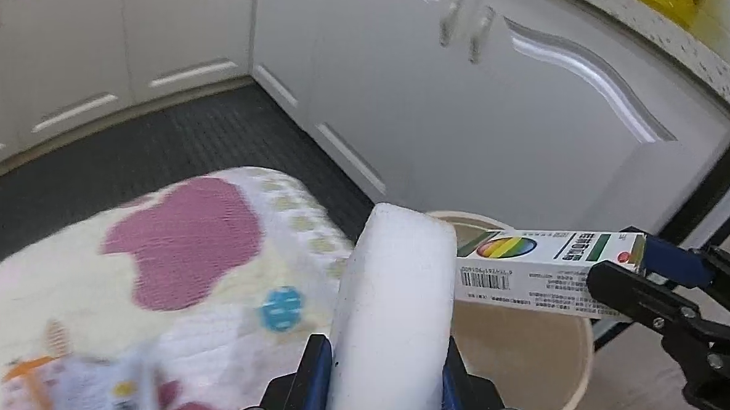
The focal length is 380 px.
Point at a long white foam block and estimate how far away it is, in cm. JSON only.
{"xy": [390, 328], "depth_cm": 10.2}
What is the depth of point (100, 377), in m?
0.163
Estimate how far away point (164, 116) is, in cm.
112.9
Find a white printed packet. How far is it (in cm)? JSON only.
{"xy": [82, 394], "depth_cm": 15.1}
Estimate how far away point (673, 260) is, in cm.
15.8
